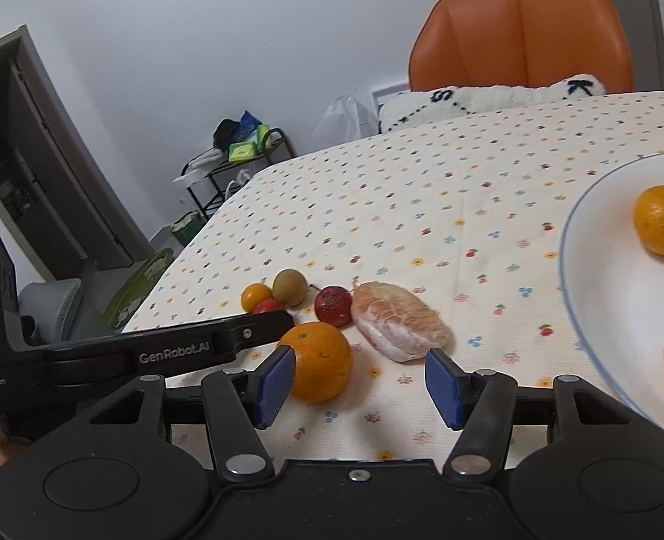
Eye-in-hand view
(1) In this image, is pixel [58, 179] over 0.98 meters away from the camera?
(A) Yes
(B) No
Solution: A
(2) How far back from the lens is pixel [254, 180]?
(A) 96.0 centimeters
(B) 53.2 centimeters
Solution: B
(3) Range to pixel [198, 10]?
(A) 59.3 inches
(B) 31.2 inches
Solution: A
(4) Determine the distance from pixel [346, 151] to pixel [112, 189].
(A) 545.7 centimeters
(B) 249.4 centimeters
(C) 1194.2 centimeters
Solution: B
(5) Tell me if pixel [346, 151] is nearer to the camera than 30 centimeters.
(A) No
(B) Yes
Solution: A
